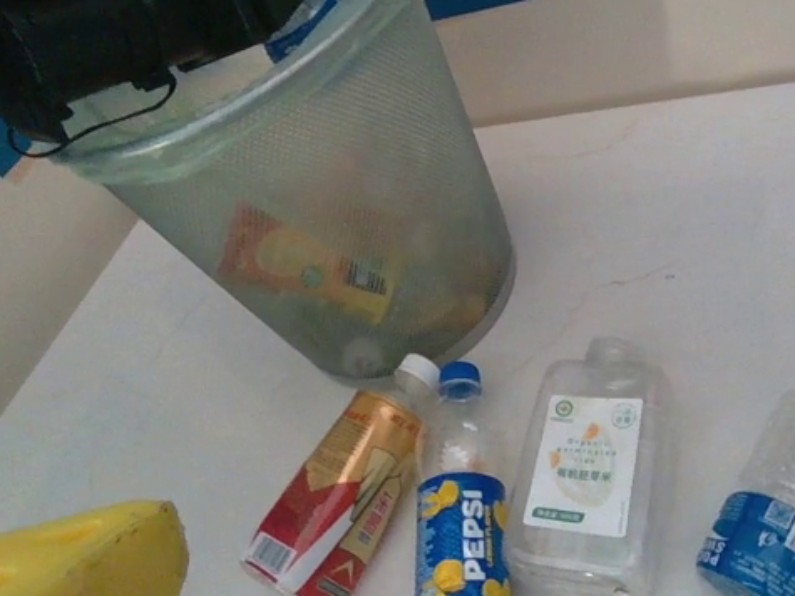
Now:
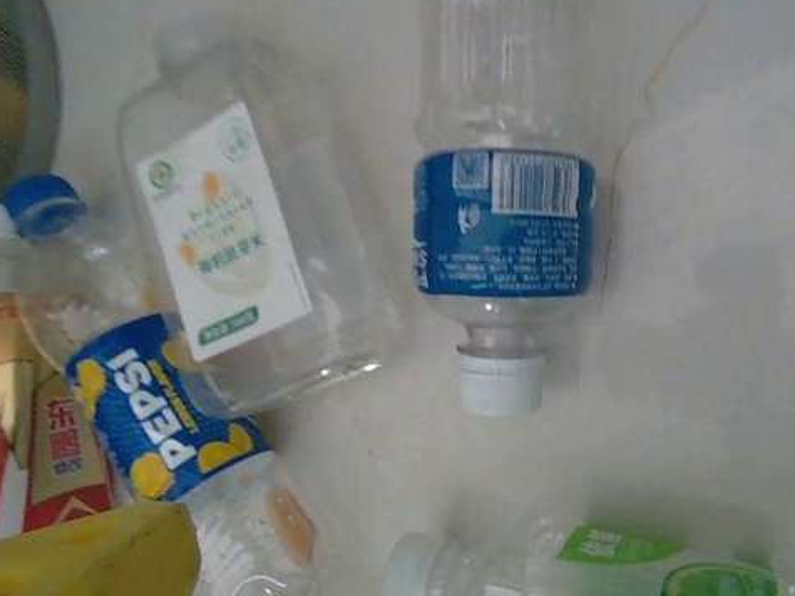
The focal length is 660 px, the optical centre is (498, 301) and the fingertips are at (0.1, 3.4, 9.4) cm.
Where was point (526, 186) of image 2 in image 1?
out of view
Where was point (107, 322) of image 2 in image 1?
[467, 467]
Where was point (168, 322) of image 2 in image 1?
[509, 490]
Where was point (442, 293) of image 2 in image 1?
[724, 575]
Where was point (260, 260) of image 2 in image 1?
[602, 489]
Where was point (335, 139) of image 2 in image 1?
[670, 449]
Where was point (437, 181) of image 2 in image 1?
[753, 508]
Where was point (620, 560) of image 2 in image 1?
out of view
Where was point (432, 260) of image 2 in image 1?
[728, 551]
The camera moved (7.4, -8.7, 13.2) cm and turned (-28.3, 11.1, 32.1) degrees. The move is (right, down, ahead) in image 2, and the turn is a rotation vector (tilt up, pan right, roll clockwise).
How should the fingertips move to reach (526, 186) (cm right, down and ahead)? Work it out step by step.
Match in image 1: out of view, so can't triangulate
Depth by eye: about 20.7 cm
Right of the camera = (x - centre x) * depth / focal length = (526 - 498) * 20.7 / 660 = 0.9 cm
Down from the camera = (y - centre y) * depth / focal length = (186 - 301) * 20.7 / 660 = -3.6 cm
From the fingertips = (right, down, depth) - fingertips = (0.9, -3.6, 20.7) - (0.1, 3.4, 9.4) = (0.8, -7.0, 11.3) cm
Is that point where the fingertips would close? no
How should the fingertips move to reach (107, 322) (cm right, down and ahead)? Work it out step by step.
Match in image 1: (467, 467)
Lens distortion: small
Corrected for the turn = (467, 467) rotated by (28.3, -11.1, -32.1) degrees = (345, 178)
Disparity in x = 345 - 107 = 238 px
Pixels from centre = 345 - 498 = -153 px
Depth = (focal length * move right - pixels from centre * move ahead) / disparity = (660 * 7.4 - (-153) * 13.2) / 238 = (4884 - (-2019.6)) / 238 = 6903.6 / 238 = 29.0 cm
Right of the camera: about -17.4 cm
Down from the camera: about 0.9 cm
From the fingertips = (right, down, depth) - fingertips = (-17.4, 0.9, 29.0) - (0.1, 3.4, 9.4) = (-17.5, -2.5, 19.6) cm
Is that point where the fingertips would close? no
